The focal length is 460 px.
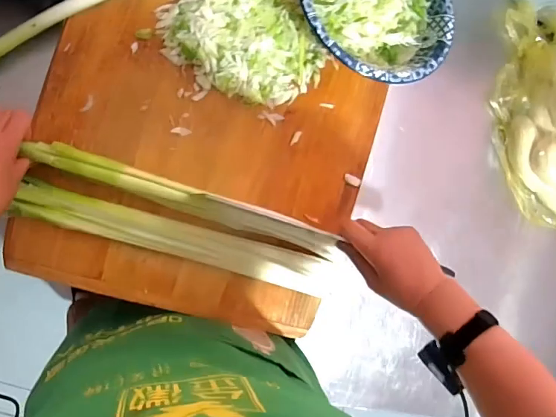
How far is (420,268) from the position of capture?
47.0 centimetres

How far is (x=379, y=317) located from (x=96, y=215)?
0.453 meters

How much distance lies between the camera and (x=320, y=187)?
2.012 feet

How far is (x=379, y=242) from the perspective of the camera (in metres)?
0.482

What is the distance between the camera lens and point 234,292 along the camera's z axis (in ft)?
1.927

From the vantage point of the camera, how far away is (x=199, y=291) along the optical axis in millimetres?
577

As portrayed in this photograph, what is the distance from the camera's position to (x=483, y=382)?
39.4 cm

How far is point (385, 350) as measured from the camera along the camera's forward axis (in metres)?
0.720

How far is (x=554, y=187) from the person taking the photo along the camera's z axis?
0.697m

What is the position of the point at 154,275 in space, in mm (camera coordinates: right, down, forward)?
(-155, 83, 558)

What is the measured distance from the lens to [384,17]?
21.62 inches

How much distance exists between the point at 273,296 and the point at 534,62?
60.7 cm

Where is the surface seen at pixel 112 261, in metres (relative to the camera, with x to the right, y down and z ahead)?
(-0.204, 0.063, 0.539)

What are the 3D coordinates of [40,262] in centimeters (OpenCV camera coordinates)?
(-29.1, 6.0, 50.8)
